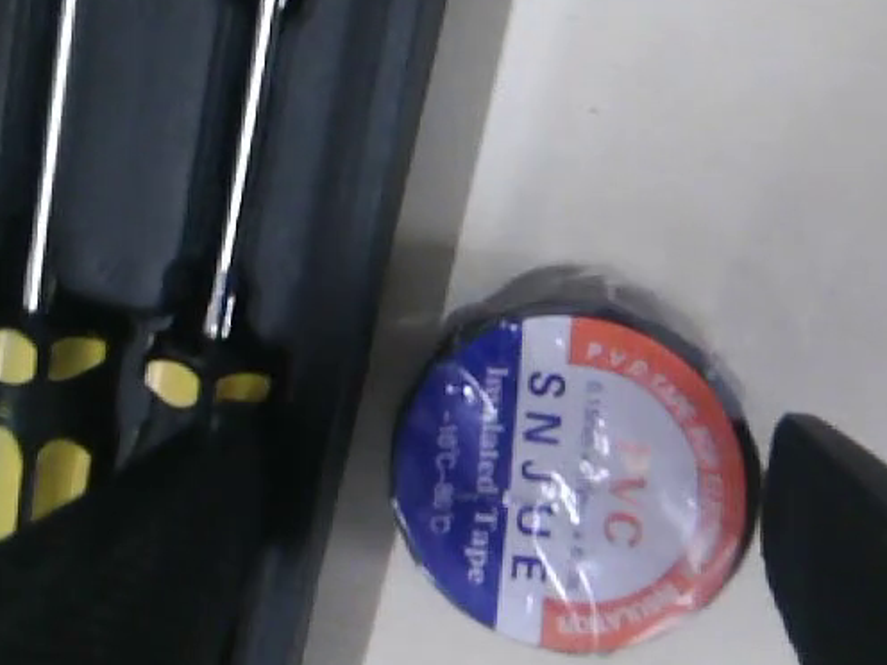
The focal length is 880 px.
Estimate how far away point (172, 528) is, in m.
0.09
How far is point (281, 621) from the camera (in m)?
0.12
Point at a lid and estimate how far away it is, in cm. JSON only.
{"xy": [387, 127], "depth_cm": 10.7}
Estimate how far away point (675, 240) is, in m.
0.12
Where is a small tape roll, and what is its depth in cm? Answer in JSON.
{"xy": [574, 465], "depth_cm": 11.7}
